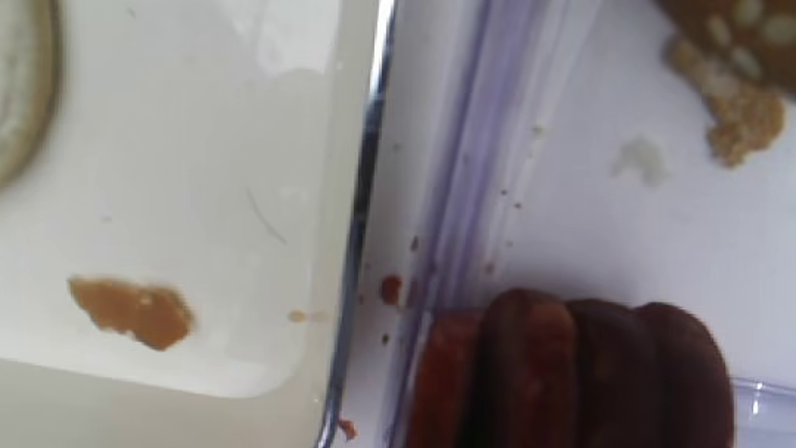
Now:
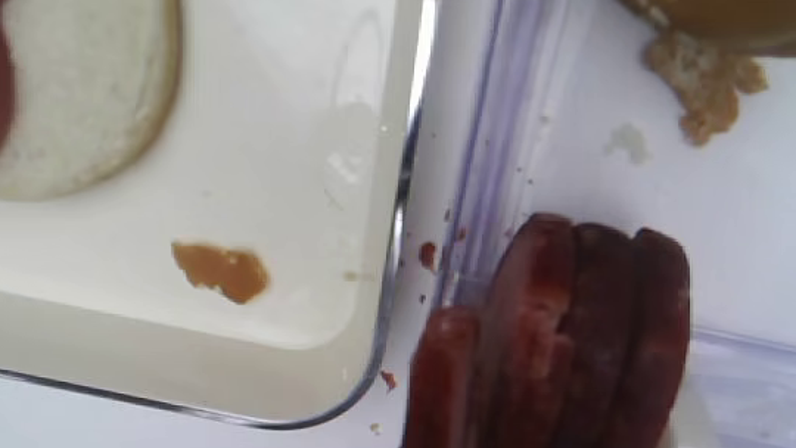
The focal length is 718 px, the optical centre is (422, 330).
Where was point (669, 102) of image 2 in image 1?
[696, 111]
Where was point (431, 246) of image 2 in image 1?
[395, 281]
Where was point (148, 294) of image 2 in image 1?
[45, 337]
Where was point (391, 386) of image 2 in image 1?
[350, 436]
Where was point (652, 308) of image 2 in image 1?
[681, 401]
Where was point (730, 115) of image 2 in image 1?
[772, 129]
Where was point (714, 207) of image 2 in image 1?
[743, 238]
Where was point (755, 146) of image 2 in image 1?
out of view
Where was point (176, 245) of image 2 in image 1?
[74, 282]
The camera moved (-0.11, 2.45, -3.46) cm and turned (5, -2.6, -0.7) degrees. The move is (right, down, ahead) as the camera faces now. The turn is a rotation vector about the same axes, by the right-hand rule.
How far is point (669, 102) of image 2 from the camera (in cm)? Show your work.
In image 1: (696, 111)
Lens distortion: small
Without the rotation = (696, 111) rotated by (-5, 2.6, 0.7) degrees = (730, 178)
Disparity in y = 178 - 102 = 76 px
Pixels from centre = 178 - 330 = -152 px
Depth = (focal length * move down - pixels from centre * move ahead) / disparity = (718 * 2.45 - (-152) * (-3.46)) / 76 = (1759.1 - 525.92) / 76 = 1233.18 / 76 = 16.2 cm
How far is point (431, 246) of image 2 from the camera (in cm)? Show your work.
In image 1: (395, 281)
Lens distortion: small
Without the rotation = (395, 281) rotated by (-5, 2.6, 0.7) degrees = (428, 344)
Disparity in y = 344 - 246 = 98 px
Pixels from centre = 344 - 330 = 14 px
Depth = (focal length * move down - pixels from centre * move ahead) / disparity = (718 * 2.45 - 14 * (-3.46)) / 98 = (1759.1 - (-48.44)) / 98 = 1807.54 / 98 = 18.4 cm
